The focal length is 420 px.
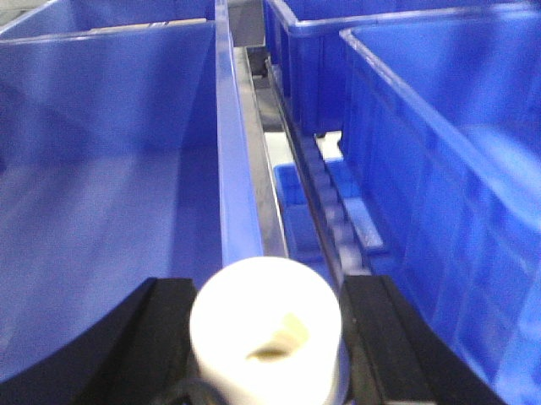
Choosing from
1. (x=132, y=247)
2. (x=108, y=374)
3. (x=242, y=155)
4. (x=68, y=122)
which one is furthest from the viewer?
(x=68, y=122)

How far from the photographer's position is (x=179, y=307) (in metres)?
0.098

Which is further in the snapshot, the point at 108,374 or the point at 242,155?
the point at 242,155

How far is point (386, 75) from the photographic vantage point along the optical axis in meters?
0.387

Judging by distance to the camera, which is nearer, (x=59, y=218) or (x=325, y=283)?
(x=325, y=283)

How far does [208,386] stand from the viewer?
0.078m

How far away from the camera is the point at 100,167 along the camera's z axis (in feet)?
1.906

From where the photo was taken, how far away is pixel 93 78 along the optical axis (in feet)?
1.798

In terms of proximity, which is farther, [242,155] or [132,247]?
[132,247]

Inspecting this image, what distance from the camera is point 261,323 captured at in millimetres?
86

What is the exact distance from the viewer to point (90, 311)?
1.242 feet

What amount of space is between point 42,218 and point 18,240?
1.51 inches

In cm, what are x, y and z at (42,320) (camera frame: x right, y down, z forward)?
(-19.4, 12.2, 37.6)

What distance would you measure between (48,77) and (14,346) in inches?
13.47

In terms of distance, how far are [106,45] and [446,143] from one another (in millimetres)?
428

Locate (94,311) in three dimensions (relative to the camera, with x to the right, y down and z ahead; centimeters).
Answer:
(-14.9, 11.5, 37.8)

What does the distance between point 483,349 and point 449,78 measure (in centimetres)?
42.1

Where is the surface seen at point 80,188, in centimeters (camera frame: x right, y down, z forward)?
(-23.3, 0.6, 54.6)

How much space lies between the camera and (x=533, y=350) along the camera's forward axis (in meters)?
0.239

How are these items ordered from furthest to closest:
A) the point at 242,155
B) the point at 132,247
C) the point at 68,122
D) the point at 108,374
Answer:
the point at 68,122, the point at 132,247, the point at 242,155, the point at 108,374

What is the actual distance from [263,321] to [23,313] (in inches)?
14.95

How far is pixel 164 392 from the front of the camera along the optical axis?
0.245 ft

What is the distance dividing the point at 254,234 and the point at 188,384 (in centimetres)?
12.7
